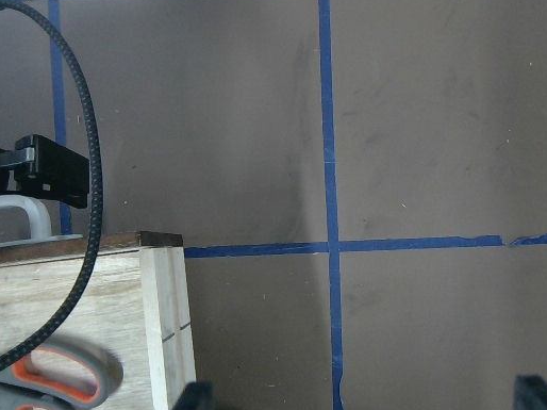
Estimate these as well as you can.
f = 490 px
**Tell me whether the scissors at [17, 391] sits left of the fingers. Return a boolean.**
true

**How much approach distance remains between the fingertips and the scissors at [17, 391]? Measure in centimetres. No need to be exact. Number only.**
16

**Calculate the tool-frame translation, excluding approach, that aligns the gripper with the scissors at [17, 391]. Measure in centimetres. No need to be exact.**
22 to the left, 8 down

